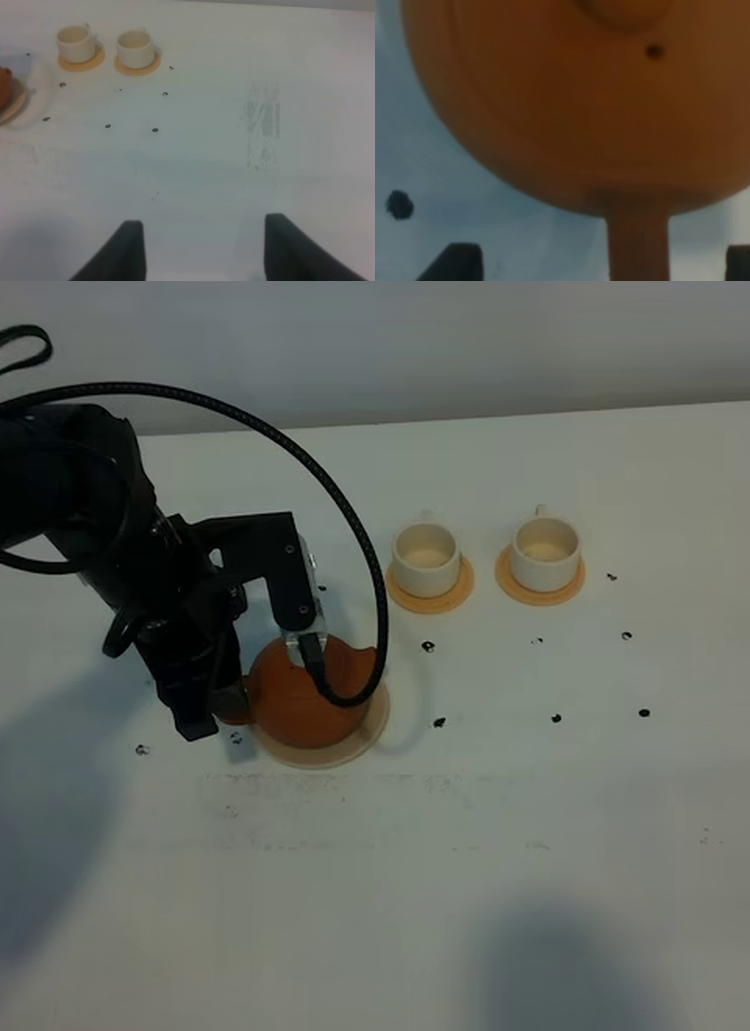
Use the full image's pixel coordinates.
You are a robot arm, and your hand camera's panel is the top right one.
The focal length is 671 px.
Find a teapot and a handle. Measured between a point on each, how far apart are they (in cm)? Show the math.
Teapot: pixel (629, 11), depth ≈ 10.3 cm
Handle: pixel (638, 278), depth ≈ 12.1 cm
Gap across the image ≈ 4.6 cm
Depth gap = 12.1 - 10.3 = 1.8 cm
Straight-line distance = √(gap across the image² + depth gap²) = √(4.6² + 1.8²) = 4.9 cm
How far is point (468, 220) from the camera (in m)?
0.18
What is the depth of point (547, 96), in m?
0.11
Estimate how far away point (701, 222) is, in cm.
18.1
